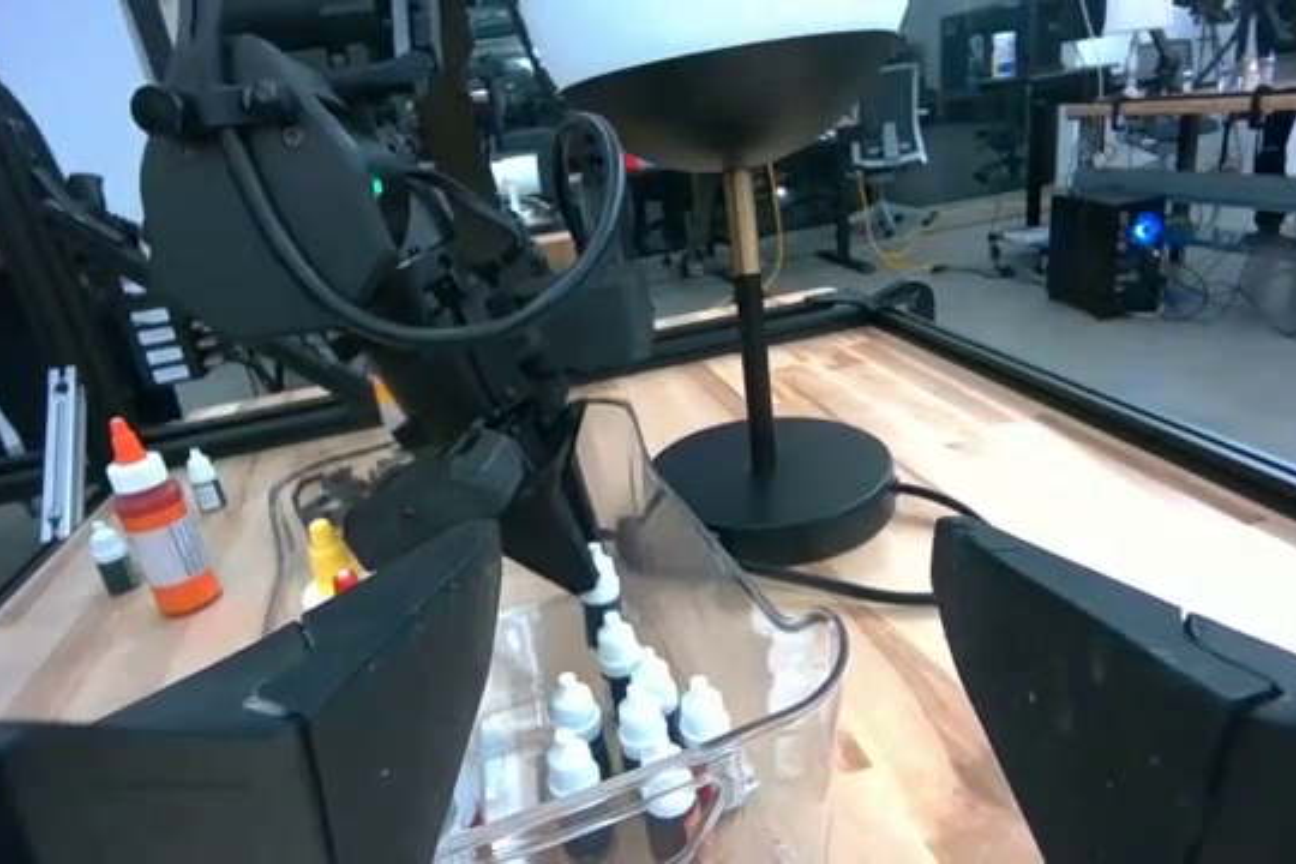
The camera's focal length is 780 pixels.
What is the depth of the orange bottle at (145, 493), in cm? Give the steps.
Real size ~ 12.1 cm
Endpoints: (113, 419), (196, 610)
Size in the image = sqrt((196 - 113)**2 + (610 - 419)**2) = 208 px
Depth = focal length * real size / size in the image = 780 * 12.1 / 208 = 45.4 cm
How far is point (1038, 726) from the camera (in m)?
0.085
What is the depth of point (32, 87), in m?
2.727
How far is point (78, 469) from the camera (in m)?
0.621
